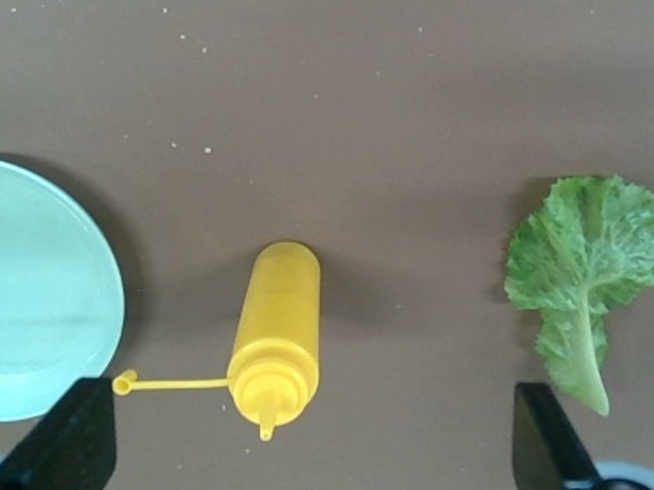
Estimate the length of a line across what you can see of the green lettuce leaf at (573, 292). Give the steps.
Real span ≈ 13.9 cm
Edge pixels: (544, 360), (623, 181)
Span in pixels = √((623 - 544)² + (360 - 181)²) = 196 px
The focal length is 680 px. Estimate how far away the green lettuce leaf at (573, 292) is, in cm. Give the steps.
Depth = focal length × real span / span in pixels = 680 × 13.9 / 196 = 48.2 cm
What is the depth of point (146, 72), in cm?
44.4
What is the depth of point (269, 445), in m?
0.523
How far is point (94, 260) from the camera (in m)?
0.471
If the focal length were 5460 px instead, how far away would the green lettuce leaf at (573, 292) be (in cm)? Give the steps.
Depth = focal length × real span / span in pixels = 5460 × 13.9 / 196 = 387.2 cm
